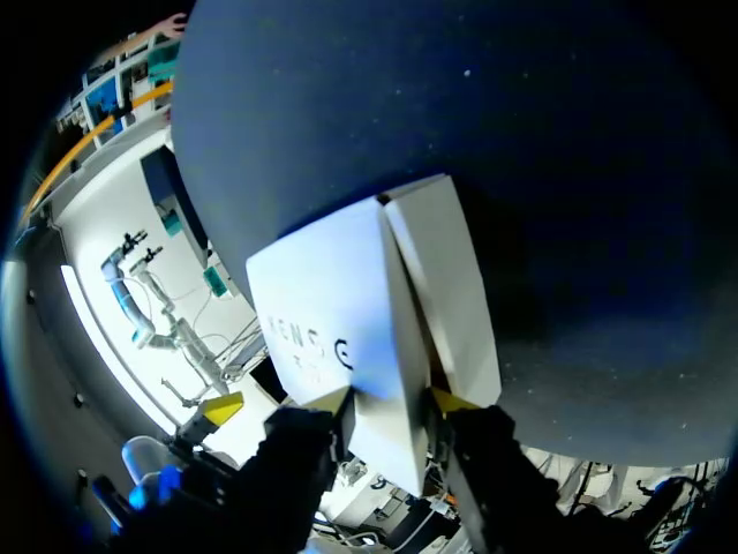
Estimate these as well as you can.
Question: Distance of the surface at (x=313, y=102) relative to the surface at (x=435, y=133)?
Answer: Around 75mm, point to point.

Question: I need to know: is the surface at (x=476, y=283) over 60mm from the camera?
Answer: Yes.

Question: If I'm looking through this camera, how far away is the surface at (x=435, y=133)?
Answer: That's 76mm.

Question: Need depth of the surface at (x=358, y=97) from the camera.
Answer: I'd estimate 82mm.

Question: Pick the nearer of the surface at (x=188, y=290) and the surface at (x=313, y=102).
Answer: That's the surface at (x=313, y=102).

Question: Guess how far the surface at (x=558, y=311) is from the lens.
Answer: Somewhere near 87mm.

